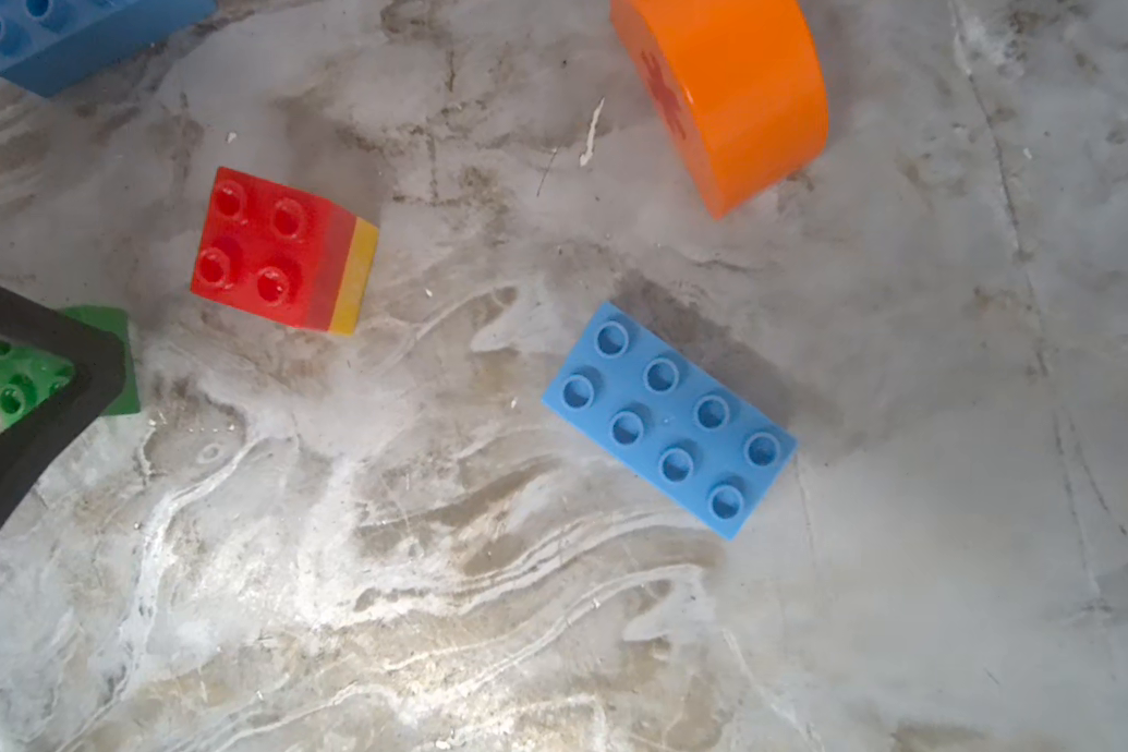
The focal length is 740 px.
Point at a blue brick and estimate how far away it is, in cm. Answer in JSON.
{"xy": [669, 415], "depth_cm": 19.9}
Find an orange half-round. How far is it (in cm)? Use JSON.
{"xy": [724, 61], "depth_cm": 17.5}
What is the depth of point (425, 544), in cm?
22.9
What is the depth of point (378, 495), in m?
0.229
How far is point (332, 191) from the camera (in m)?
0.224
